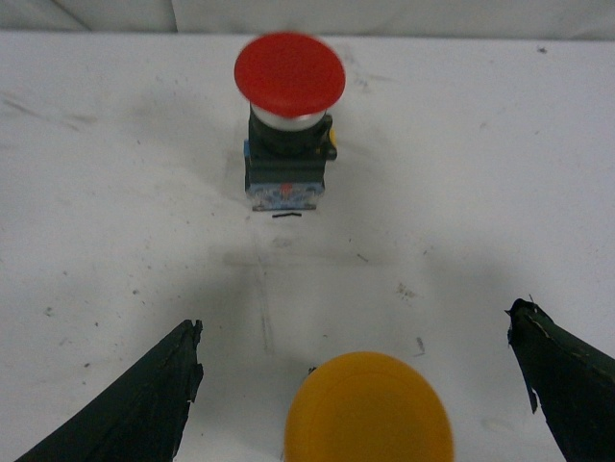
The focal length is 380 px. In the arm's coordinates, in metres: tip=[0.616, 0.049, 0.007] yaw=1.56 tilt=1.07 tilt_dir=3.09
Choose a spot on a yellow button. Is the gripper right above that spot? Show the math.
Yellow button: at (370, 409)
Where the gripper would land: (313, 375)
Offset right in the picture ~ 0.005 m
Offset up in the picture ~ -0.022 m
Picture right, in the arm's axes = (cos(yaw), sin(yaw)) = (cos(1.56), sin(1.56)) = (0.011, 1.000)
Picture up, in the arm's axes = (-sin(yaw), cos(yaw)) = (-1.000, 0.011)
Move = offset right * picture right + offset up * picture up = 0.005 * (0.011, 1.000) + (-0.022) * (-1.000, 0.011) = (0.022, 0.005) m
Target = tip + move = (0.616, 0.049) + (0.022, 0.005) = (0.638, 0.054) m
Length of the move = sqrt(0.022**2 + 0.005**2) = 0.023 m
Lined up (within 0.02 m)? 0.023 >= 0.02, so no
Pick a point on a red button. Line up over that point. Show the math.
Red button: at (290, 113)
Where the gripper would land: (313, 375)
Offset right in the picture ~ -0.016 m
Offset up in the picture ~ 0.070 m
Picture right, in the arm's axes = (cos(yaw), sin(yaw)) = (cos(1.56), sin(1.56)) = (0.011, 1.000)
Picture up, in the arm's axes = (-sin(yaw), cos(yaw)) = (-1.000, 0.011)
Move = offset right * picture right + offset up * picture up = -0.016 * (0.011, 1.000) + 0.070 * (-1.000, 0.011) = (-0.070, -0.015) m
Target = tip + move = (0.616, 0.049) + (-0.070, -0.015) = (0.546, 0.034) m
Length of the move = sqrt((-0.070)**2 + (-0.015)**2) = 0.072 m
Lined up before moving (within 0.02 m)? 0.072 >= 0.02, so no
